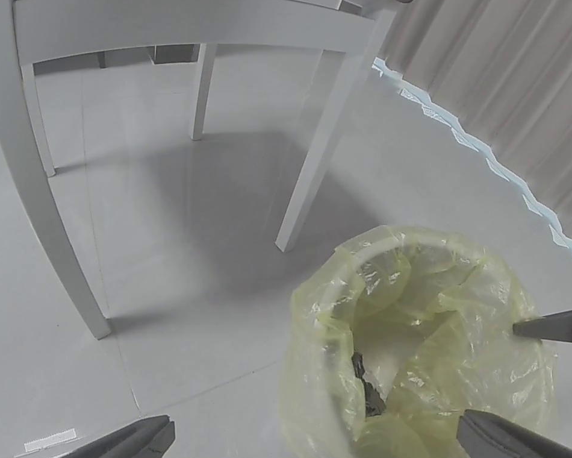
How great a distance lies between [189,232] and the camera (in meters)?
0.54

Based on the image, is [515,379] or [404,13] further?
[404,13]

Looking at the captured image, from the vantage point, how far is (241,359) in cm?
41.2

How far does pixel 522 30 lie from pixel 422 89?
0.58 metres

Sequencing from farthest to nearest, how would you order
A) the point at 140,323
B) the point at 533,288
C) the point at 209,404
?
the point at 533,288 → the point at 140,323 → the point at 209,404

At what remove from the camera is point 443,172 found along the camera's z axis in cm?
99.9

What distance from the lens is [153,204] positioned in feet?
1.84

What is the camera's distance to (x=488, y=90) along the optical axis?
1188 millimetres

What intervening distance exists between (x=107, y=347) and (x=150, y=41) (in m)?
0.37

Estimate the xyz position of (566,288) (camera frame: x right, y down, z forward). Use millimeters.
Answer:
(934, 173, 793)

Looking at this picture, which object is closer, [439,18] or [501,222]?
[501,222]

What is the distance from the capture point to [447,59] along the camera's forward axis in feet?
4.44

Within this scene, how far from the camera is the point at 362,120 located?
42.38 inches

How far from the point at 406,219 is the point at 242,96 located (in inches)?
24.14

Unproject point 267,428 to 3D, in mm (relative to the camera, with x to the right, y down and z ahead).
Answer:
(-28, 257, 355)

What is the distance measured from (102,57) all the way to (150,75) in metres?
0.18

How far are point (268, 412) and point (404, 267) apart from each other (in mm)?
258

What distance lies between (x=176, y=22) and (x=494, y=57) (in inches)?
60.87

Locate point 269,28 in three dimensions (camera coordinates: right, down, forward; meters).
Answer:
(-0.015, -0.166, 0.237)

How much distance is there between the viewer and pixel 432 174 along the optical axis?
0.96 meters

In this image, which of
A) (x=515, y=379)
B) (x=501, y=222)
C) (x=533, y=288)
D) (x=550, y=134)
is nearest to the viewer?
(x=515, y=379)

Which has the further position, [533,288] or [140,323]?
[533,288]

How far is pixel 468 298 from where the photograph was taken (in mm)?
309
